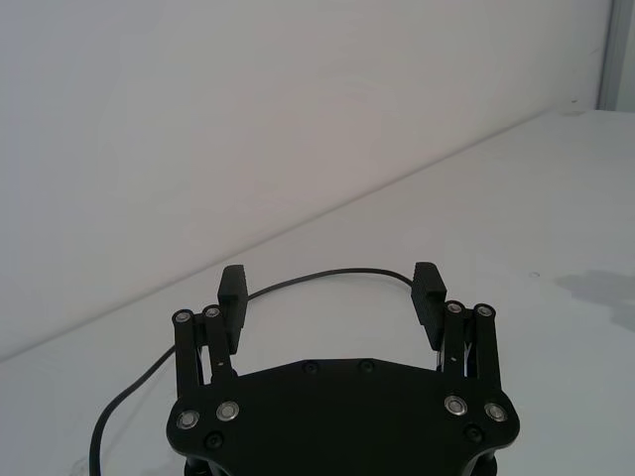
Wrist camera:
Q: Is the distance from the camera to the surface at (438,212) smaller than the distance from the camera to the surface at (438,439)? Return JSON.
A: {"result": false}
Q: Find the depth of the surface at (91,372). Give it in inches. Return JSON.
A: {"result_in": 15.5}
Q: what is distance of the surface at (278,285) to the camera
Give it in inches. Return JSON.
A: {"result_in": 17.3}
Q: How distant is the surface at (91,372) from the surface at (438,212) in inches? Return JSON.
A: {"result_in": 16.9}
